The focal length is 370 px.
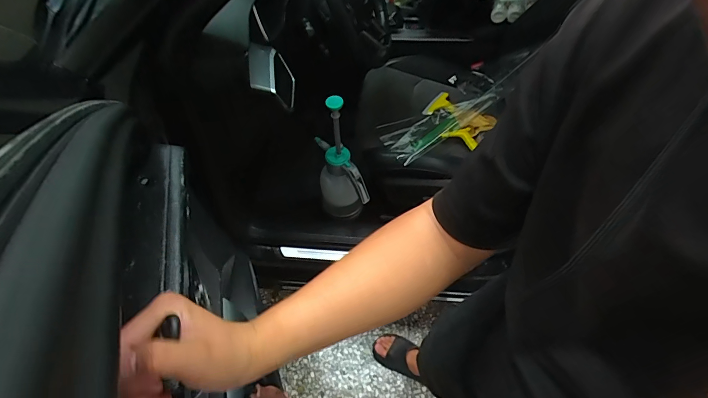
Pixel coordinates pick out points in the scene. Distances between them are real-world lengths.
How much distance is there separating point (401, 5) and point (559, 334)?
1.15m

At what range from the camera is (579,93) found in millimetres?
232

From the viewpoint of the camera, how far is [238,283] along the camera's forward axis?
753mm

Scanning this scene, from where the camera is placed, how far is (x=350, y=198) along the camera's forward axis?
44.67 inches

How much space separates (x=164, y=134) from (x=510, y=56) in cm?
98.1

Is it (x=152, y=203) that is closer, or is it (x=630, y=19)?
(x=630, y=19)

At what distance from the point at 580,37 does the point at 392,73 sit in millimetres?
950

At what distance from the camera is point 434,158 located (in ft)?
3.21

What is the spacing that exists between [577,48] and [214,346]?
1.010 ft

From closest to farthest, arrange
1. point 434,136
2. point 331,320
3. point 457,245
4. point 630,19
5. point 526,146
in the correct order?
1. point 630,19
2. point 526,146
3. point 331,320
4. point 457,245
5. point 434,136

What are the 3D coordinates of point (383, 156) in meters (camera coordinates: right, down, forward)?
(0.081, -0.118, 1.014)

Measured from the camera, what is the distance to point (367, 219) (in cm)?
108.6

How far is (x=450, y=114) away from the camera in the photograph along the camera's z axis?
1.09m

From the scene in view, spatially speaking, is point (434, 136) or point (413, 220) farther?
point (434, 136)

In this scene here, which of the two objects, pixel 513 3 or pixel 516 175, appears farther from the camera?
pixel 513 3

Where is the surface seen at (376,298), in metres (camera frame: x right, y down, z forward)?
(0.019, 0.088, 0.326)

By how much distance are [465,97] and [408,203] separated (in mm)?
399

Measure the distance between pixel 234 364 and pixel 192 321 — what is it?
0.139ft

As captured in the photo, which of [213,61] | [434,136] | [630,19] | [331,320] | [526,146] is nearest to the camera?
[630,19]

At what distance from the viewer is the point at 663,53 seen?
194mm

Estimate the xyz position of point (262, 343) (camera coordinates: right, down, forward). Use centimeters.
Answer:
(-7.0, 11.0, 28.1)

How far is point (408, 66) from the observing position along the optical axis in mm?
1157

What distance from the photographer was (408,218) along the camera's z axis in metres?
0.38
